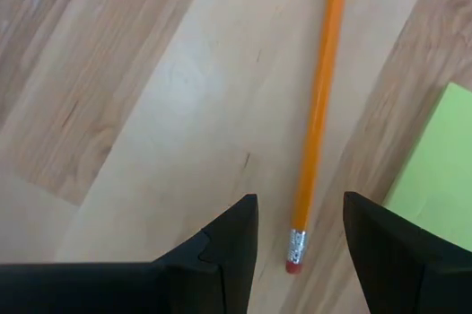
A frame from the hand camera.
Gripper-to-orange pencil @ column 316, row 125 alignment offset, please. 8mm to the right, 24mm up
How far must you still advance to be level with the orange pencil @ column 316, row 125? about 27mm
